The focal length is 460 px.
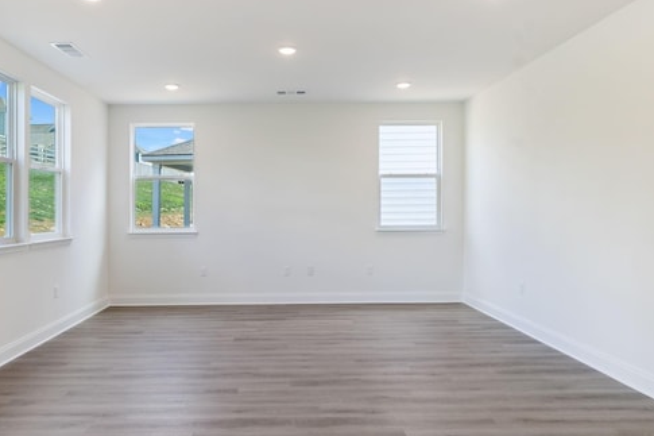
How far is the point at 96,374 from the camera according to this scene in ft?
10.9

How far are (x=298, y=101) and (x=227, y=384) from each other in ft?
12.2

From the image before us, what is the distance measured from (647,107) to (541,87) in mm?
1247

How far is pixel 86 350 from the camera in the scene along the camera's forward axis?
3.90 metres

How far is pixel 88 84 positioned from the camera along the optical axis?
15.7 feet

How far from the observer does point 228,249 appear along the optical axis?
588 centimetres

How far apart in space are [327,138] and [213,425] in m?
4.09

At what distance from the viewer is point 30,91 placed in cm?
391

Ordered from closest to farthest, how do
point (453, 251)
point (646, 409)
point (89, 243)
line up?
1. point (646, 409)
2. point (89, 243)
3. point (453, 251)

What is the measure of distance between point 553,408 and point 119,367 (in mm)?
3028

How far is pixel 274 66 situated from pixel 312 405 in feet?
9.88

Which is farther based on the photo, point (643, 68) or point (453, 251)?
point (453, 251)

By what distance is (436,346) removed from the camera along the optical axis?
415cm

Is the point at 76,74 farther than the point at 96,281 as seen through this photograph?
No

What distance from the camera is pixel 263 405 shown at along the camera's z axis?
283 cm

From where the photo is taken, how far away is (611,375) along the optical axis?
3.44 m

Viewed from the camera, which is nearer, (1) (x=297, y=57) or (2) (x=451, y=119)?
(1) (x=297, y=57)

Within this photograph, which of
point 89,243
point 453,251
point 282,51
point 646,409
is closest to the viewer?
point 646,409

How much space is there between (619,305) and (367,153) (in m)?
3.36

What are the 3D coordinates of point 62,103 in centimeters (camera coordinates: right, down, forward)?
(-270, -117, 456)

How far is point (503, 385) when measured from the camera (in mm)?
3259

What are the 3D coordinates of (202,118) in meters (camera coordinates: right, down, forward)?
(-1.59, -1.28, 5.83)

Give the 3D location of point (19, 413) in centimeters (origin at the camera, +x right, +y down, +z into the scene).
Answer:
(-183, 117, 264)
